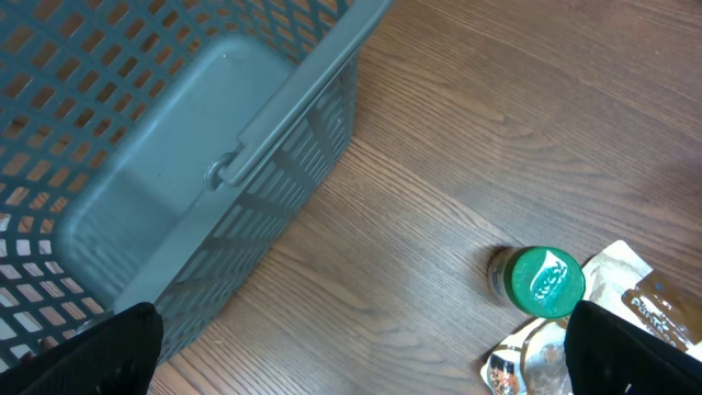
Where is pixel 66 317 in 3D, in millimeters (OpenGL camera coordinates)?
(-276, -115, -340)

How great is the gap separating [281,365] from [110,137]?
13.02 inches

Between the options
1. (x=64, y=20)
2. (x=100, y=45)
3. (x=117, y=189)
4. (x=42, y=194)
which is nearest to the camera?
(x=64, y=20)

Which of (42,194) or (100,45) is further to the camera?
(42,194)

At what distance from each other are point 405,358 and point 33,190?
0.434m

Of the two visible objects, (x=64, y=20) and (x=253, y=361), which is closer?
(x=64, y=20)

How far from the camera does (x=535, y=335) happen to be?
0.385 metres

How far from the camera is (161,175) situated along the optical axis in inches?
16.93

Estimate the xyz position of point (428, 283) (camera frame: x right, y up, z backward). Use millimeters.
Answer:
(89, -99, -415)

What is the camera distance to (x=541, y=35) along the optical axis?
1.485ft

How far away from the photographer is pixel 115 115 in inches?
15.72

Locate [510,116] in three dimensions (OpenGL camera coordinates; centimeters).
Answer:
(19.6, 10.1, -43.9)

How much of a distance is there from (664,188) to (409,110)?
1.012ft

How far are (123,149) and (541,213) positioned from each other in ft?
1.658

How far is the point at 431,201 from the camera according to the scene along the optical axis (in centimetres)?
43.0

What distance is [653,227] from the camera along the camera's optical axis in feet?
1.319

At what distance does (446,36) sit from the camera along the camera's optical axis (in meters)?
0.464

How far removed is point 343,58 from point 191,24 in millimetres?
300

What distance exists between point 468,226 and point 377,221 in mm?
108

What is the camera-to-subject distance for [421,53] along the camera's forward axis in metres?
0.463

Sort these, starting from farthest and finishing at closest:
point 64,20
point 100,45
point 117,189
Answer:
point 117,189 → point 100,45 → point 64,20

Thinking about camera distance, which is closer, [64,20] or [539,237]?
[64,20]

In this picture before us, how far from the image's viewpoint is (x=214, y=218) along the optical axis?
18.2 centimetres
